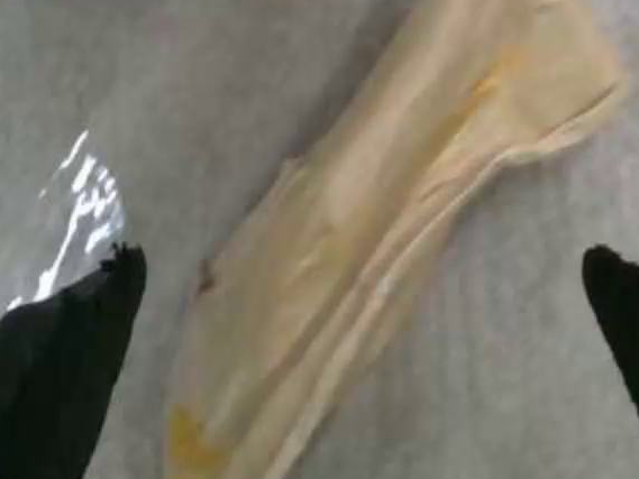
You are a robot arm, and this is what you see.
[request] How much distance separates the camera from pixel (36, 283)? (in centimeters)
[reply] 21.5 cm
[request] How much distance separates the camera from pixel (83, 145)? (in centimeters)
[reply] 22.7 cm
[request] How much distance separates the camera from pixel (572, 75)? (in centimeters)
[reply] 19.1 cm
[request] How much distance separates the camera from pixel (155, 156)? (in centimeters)
[reply] 22.5 cm
[request] How much distance separates the camera from pixel (254, 231)? (in centimeters)
[reply] 20.0 cm
[request] How much distance separates the camera from pixel (177, 302)? (in centimeters)
[reply] 21.3 cm
[request] what's the real distance pixel (572, 75) to pixel (36, 283)
(in centimeters)
[reply] 20.9 cm
[request] Could you estimate how far pixel (122, 305) is from the camera? (in centimeters)
[reply] 11.1 cm
